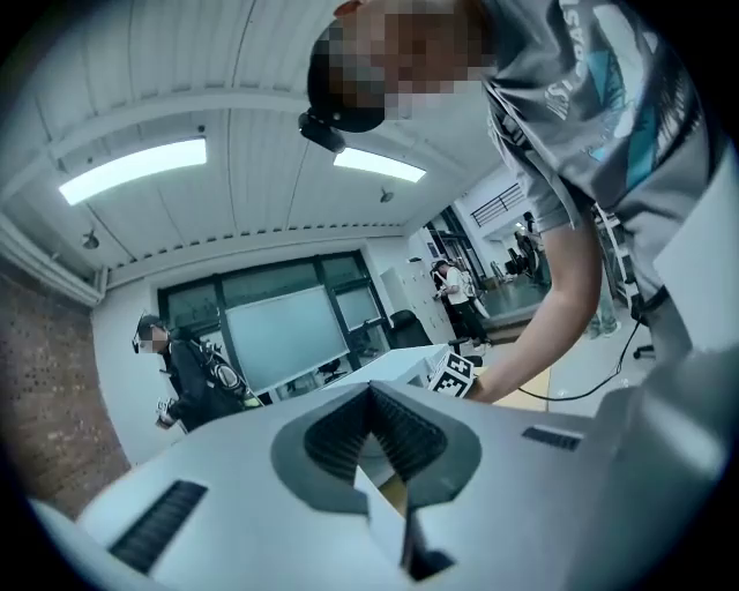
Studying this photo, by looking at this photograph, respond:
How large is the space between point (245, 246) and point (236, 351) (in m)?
1.513

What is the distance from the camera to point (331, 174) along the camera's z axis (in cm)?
195.3

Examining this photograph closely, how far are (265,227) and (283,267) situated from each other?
0.734m

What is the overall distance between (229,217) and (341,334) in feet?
8.077

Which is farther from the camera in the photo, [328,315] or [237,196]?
[328,315]

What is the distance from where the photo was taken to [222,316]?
6.797 ft

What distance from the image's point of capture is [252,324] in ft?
7.462

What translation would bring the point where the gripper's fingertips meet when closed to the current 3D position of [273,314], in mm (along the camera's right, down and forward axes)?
(-1515, 254, 2379)

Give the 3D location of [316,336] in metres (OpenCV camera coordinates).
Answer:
(-0.881, 0.692, 2.770)

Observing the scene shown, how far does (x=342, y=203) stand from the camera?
8.506 feet

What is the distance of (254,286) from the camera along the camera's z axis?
2471 millimetres

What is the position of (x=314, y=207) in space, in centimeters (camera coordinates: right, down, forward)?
(-84.4, -133.8, 241.6)

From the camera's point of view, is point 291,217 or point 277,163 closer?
point 277,163

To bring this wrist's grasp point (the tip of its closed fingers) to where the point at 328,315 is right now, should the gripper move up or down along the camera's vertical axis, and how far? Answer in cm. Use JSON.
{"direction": "down", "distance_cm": 31.2}

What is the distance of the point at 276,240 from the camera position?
2.434 metres

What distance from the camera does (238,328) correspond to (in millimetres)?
2150

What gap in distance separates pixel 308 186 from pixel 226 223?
1199 mm

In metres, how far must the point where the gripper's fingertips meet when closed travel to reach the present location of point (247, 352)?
2.790

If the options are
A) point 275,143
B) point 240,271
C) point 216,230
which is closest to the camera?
point 275,143

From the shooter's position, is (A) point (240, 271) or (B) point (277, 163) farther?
(A) point (240, 271)

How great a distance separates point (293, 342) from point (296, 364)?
0.343 metres

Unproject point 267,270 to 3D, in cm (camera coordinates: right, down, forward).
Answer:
(-171.4, -40.4, 264.1)

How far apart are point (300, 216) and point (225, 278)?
1535mm

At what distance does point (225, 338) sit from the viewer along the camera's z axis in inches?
79.37

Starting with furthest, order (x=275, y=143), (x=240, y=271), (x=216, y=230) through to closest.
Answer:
(x=240, y=271), (x=216, y=230), (x=275, y=143)

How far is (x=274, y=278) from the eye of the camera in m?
2.674
